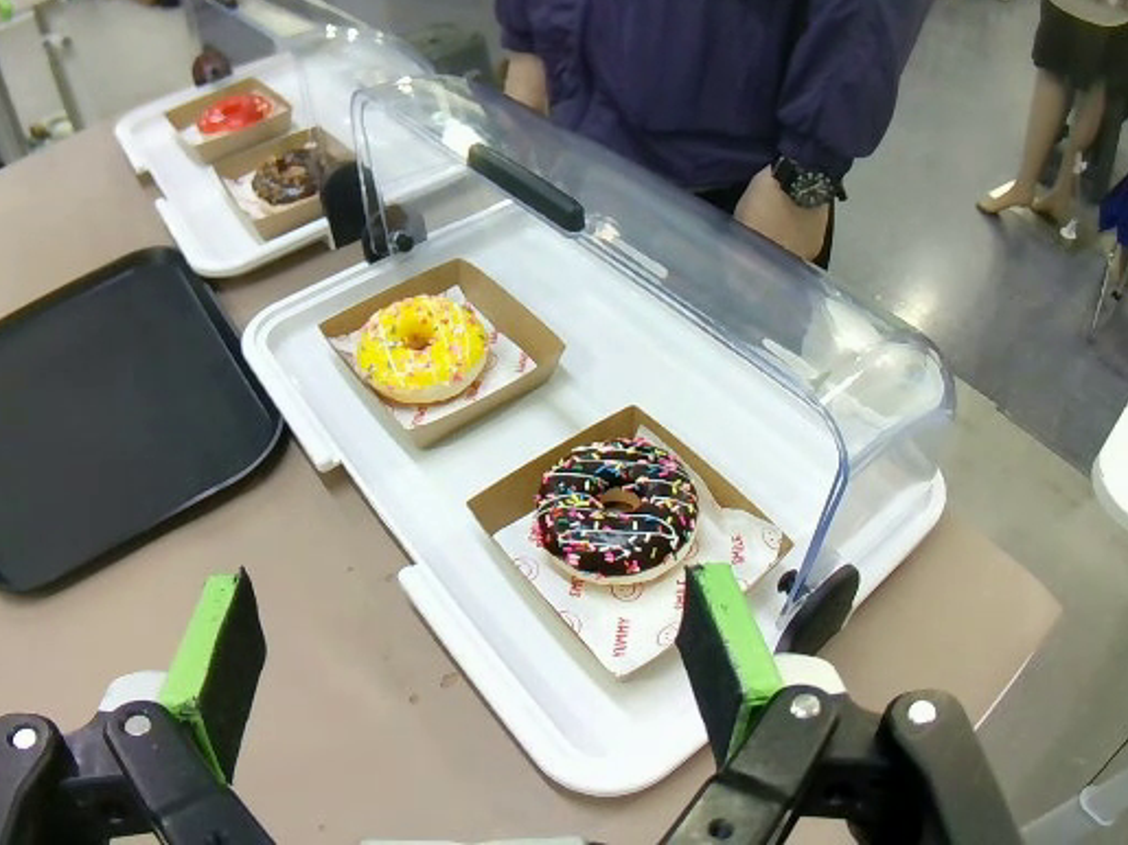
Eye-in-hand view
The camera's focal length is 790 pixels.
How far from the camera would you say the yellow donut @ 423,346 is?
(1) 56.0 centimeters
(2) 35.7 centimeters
1

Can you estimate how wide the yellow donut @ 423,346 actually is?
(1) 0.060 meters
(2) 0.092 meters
2

